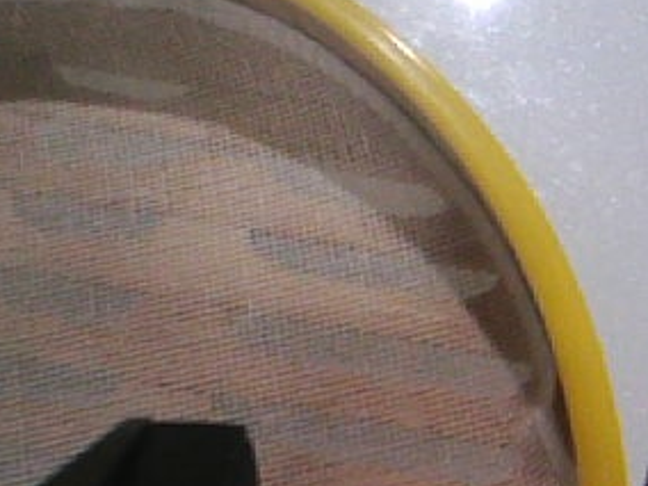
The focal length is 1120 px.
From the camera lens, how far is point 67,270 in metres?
0.232

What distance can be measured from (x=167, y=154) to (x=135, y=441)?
0.126m

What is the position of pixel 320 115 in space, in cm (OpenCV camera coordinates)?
(-0.1, -2.4, 21.4)

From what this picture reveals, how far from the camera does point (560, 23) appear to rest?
0.245 meters

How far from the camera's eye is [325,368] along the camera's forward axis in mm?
211

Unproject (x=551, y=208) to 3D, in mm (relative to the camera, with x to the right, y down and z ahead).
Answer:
(48, -7, 234)

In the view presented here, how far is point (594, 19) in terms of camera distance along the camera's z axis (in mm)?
244

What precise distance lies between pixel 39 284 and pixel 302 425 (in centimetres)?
6.3

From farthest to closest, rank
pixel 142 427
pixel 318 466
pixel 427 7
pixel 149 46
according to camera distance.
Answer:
1. pixel 427 7
2. pixel 149 46
3. pixel 318 466
4. pixel 142 427

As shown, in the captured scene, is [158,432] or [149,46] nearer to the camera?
[158,432]

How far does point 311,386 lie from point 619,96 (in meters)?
0.093

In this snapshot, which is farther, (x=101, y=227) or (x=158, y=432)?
(x=101, y=227)

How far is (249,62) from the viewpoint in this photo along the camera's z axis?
0.218 m

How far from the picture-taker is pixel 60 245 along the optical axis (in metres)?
0.234

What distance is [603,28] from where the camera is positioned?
9.56 inches

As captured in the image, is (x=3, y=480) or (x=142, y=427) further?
(x=3, y=480)

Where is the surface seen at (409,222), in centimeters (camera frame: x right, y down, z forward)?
(1.6, -0.4, 21.0)

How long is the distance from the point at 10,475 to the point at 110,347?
3.0 centimetres

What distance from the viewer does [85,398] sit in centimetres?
22.4

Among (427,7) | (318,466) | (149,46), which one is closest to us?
(318,466)

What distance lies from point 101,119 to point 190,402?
62 mm

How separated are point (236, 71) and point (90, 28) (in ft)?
0.110

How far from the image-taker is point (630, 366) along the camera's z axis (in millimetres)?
222
